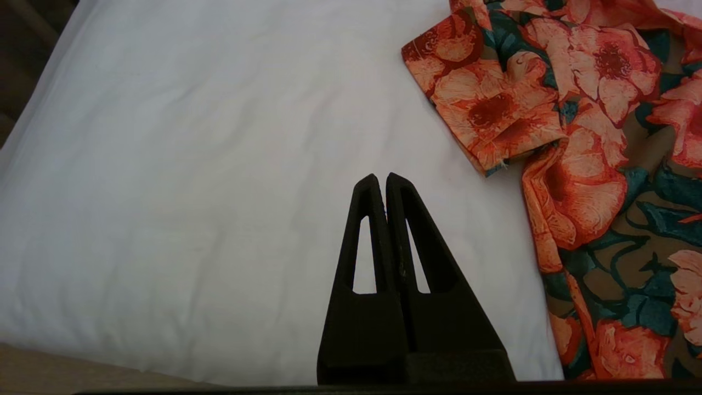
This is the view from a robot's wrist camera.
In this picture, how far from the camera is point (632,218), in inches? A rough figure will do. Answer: 11 inches
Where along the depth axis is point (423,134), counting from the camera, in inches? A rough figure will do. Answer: 13 inches
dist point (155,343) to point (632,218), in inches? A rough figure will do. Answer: 15 inches
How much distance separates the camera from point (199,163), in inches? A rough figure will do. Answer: 12 inches
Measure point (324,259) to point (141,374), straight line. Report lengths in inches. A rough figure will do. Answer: 7 inches
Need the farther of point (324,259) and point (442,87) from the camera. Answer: Point (442,87)
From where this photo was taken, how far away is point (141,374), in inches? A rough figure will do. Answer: 11 inches
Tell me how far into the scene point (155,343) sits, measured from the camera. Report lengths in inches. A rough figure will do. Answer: 11 inches
